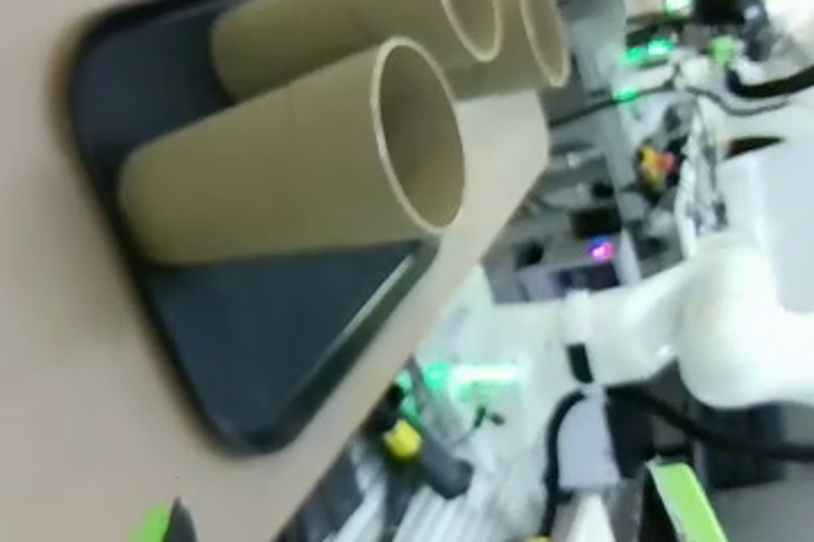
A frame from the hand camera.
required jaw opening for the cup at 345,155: 2.8in
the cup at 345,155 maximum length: 6.6in
